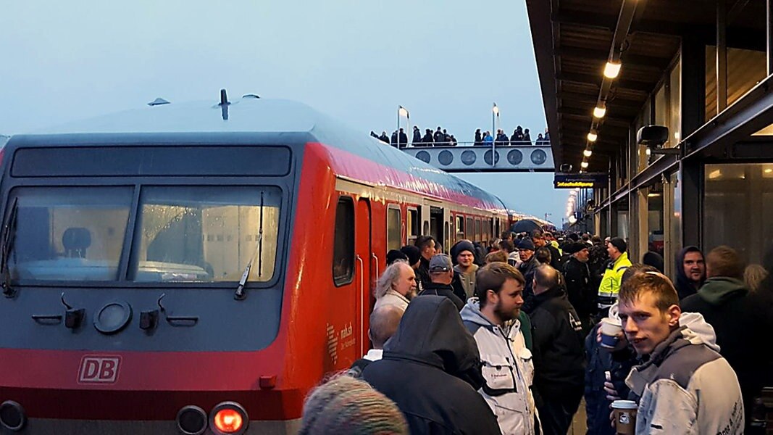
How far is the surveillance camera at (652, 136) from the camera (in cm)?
926.6
